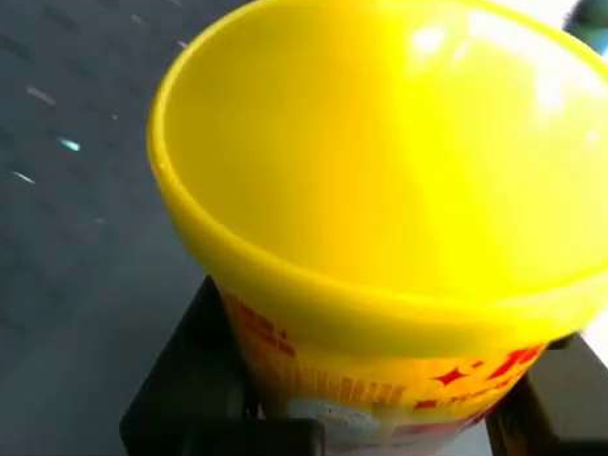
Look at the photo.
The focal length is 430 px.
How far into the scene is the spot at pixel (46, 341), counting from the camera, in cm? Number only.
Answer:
26.0
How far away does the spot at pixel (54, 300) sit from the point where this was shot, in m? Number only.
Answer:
0.267
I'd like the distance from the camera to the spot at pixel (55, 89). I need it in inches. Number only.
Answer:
8.8
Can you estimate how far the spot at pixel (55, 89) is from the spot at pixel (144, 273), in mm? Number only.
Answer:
120
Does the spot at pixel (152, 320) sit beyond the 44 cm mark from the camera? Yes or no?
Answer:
no
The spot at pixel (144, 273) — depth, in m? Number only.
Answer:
0.288
